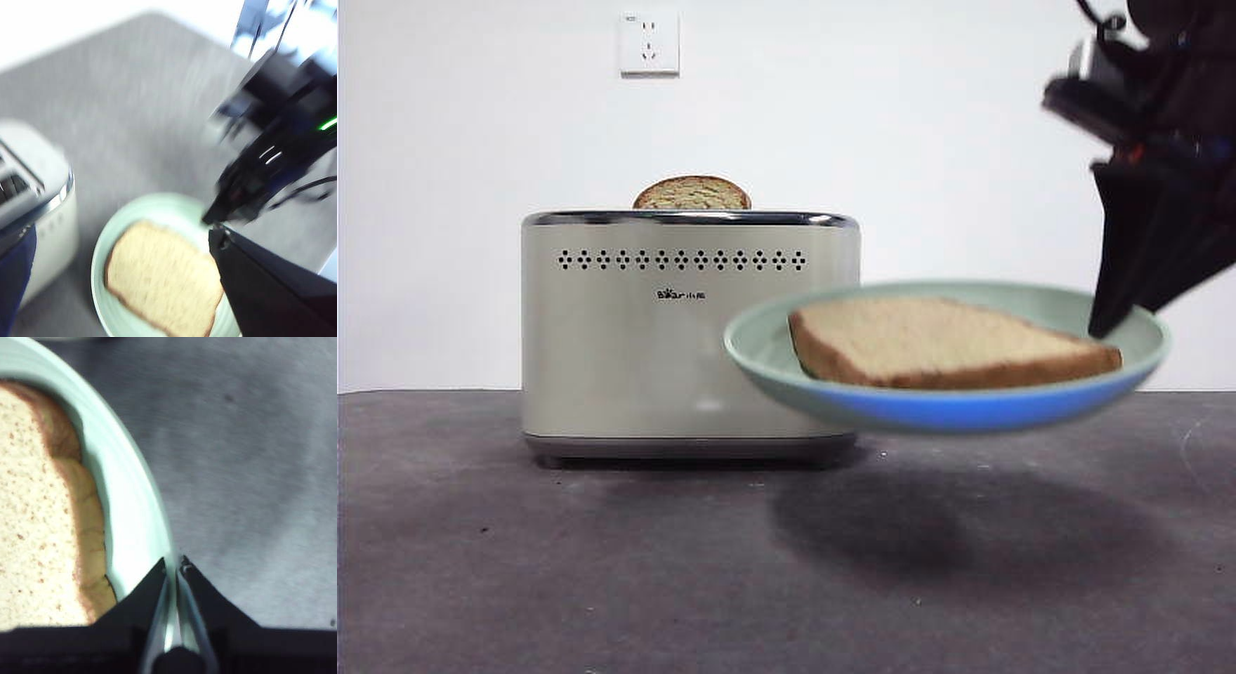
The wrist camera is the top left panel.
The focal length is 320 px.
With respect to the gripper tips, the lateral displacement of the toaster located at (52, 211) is eight centimetres to the left.
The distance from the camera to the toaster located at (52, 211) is thirty-four centimetres.
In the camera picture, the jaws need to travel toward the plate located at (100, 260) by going down.
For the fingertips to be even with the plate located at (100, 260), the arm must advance twenty-eight centimetres.
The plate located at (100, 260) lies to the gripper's left.
